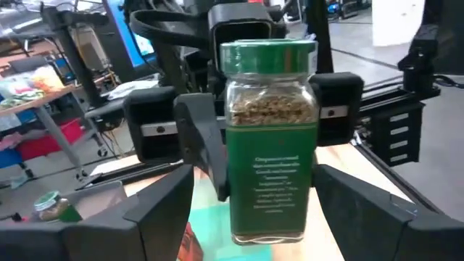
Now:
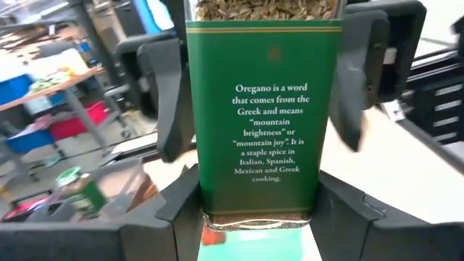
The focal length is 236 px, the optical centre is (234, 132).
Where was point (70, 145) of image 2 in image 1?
[40, 164]
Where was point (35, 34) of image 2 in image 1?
[6, 47]
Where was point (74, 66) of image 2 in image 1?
[48, 83]
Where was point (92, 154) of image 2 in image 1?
[64, 173]
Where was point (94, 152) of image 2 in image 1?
[67, 172]
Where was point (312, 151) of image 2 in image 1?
moved
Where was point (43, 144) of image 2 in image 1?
[10, 164]
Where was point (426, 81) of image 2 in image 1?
[380, 110]
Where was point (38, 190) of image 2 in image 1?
[3, 214]
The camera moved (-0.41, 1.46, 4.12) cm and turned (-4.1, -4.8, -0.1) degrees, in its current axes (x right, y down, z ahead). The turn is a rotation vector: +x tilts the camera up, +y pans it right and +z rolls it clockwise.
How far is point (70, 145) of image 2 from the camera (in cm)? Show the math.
Match in image 1: (40, 164)
Lens distortion: small
Corrected for the turn = (40, 164) rotated by (4.1, 4.8, 0.1) degrees = (72, 145)
Parallax in x = 72 - 70 = 2 px, too small to triangulate
Depth ≈ 365.5 cm
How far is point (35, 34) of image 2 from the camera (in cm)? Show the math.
Match in image 1: (6, 47)
Lens distortion: small
Corrected for the turn = (6, 47) rotated by (4.1, 4.8, 0.1) degrees = (36, 34)
Parallax in x = 36 - 35 = 1 px, too small to triangulate
Depth ≈ 427.9 cm
